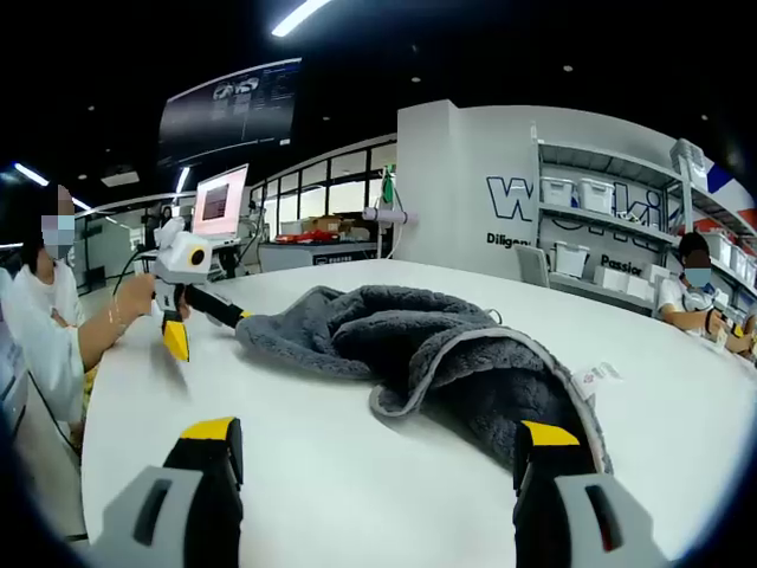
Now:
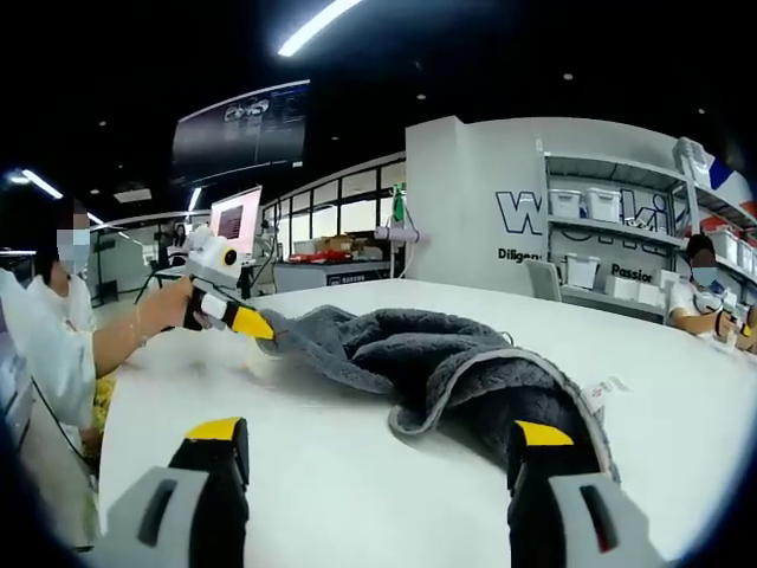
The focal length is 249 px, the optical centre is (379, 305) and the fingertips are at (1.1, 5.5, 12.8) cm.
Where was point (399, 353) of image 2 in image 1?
[381, 330]
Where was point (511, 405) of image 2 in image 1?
[498, 388]
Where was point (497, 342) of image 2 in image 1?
[484, 321]
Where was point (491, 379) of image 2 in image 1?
[477, 359]
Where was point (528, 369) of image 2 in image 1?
[517, 350]
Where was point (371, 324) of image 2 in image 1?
[356, 301]
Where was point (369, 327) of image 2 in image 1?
[353, 303]
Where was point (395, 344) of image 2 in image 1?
[377, 321]
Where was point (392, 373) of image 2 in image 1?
[373, 353]
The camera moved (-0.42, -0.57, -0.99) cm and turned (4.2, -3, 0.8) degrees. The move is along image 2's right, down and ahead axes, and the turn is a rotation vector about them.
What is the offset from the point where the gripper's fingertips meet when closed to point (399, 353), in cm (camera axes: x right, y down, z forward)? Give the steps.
In image 1: (381, 330)
Lens distortion: small
Without the rotation = (381, 330) rotated by (-4.2, 3, -0.8) degrees = (395, 349)
Shift in x = 395 - 399 = -4 px, too small to triangulate
Estimated depth ≈ 23.9 cm
Right of the camera = (x - centre x) * depth / focal length = (399 - 379) * 23.9 / 249 = 1.9 cm
Down from the camera = (y - centre y) * depth / focal length = (353 - 305) * 23.9 / 249 = 4.6 cm
From the fingertips = (right, down, depth) - fingertips = (1.9, 4.6, 23.9) - (1.1, 5.5, 12.8) = (0.8, -0.9, 11.1) cm
Is that point where the fingertips would close? no
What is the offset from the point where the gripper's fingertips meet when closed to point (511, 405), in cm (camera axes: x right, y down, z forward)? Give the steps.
In image 1: (498, 388)
Lens distortion: too large to triangulate
Estimated depth ≈ 16.9 cm
Right of the camera ≈ 10.6 cm
Down from the camera ≈ 8.0 cm
From the fingertips = (right, down, depth) - fingertips = (10.6, 8.0, 16.9) - (1.1, 5.5, 12.8) = (9.5, 2.5, 4.1) cm
Is that point where the fingertips would close? no
